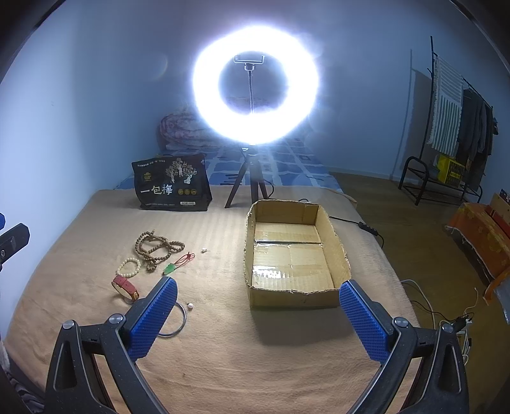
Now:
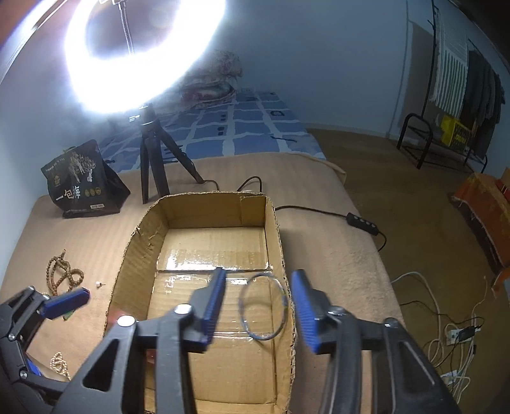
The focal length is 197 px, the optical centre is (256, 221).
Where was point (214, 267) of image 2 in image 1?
[291, 241]
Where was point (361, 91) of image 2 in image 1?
[369, 139]
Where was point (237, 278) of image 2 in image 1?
[306, 246]
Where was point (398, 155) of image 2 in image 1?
[399, 194]
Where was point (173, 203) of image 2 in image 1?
[264, 205]
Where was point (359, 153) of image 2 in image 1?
[366, 193]
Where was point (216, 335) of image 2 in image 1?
[300, 270]
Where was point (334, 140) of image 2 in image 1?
[345, 182]
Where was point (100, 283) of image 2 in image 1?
[206, 250]
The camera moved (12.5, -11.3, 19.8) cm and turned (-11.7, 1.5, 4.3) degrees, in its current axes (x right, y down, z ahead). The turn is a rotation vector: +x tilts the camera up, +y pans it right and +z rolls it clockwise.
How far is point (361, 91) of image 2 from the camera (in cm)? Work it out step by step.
In image 1: (369, 139)
Lens distortion: too large to triangulate
Estimated depth ≈ 122.2 cm
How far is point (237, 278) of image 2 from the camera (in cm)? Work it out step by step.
In image 1: (306, 246)
Lens distortion: small
Without the rotation = (306, 246) rotated by (11.7, -1.5, -4.3) degrees = (301, 202)
Parallax in y = 202 − 278 = -76 px
Pixels from centre = 202 − 221 = -19 px
Depth = (focal length × move down − pixels from centre × move ahead) / parallax = (197 × (-11.3) − (-19) × 19.8) / (-76) = (-2226.1 − (-376.2)) / (-76) = -1849.9 / (-76) = 24.3 cm
